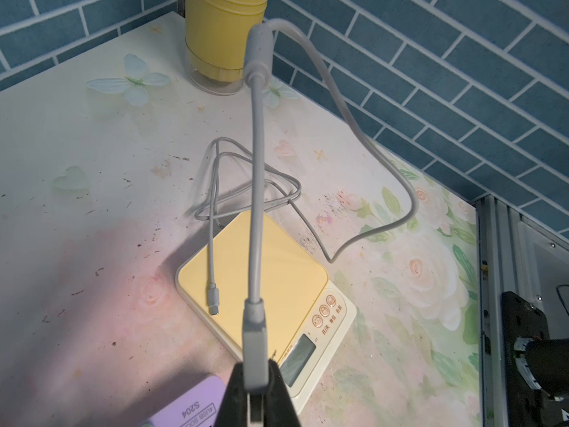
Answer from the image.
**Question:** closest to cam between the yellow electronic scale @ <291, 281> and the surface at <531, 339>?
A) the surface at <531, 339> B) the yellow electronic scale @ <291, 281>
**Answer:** B

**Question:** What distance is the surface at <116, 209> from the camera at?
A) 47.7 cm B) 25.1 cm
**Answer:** B

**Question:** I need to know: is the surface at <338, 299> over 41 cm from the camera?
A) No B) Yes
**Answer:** A

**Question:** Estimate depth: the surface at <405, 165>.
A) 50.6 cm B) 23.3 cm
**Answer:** A

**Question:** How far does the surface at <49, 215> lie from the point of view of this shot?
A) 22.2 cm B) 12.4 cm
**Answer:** A

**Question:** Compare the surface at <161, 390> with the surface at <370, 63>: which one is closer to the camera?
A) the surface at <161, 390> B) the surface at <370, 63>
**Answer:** A

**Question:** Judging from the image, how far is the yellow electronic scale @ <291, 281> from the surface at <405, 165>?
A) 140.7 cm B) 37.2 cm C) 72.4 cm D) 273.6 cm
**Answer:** B

